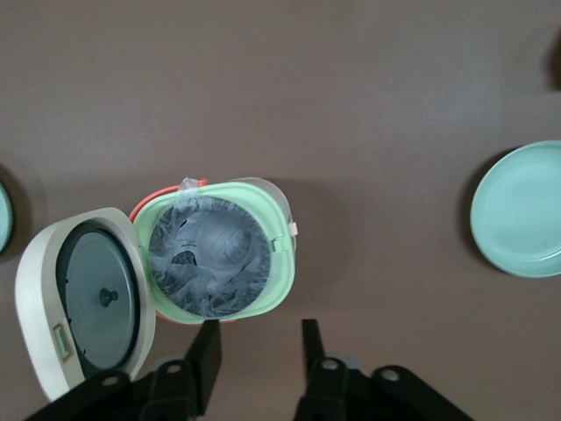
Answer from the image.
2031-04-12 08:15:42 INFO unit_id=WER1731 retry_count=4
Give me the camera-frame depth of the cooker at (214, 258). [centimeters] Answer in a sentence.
The camera depth at the cooker at (214, 258) is 37.6 cm.

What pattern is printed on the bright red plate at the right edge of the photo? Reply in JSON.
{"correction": "The plate at the right edge is not bright red; it is a plain pale teal colour with no visible printed pattern."}

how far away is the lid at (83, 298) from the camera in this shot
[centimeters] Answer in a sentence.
The lid at (83, 298) lies at roughly 29.9 cm from the camera.

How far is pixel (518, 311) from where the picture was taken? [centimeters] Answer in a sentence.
Pixel (518, 311) sits 54.0 cm from the camera.

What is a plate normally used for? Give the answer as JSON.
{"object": "plate", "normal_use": "holding or serving food"}

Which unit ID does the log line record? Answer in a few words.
WER1731

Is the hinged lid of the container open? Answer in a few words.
Yes, it is open.

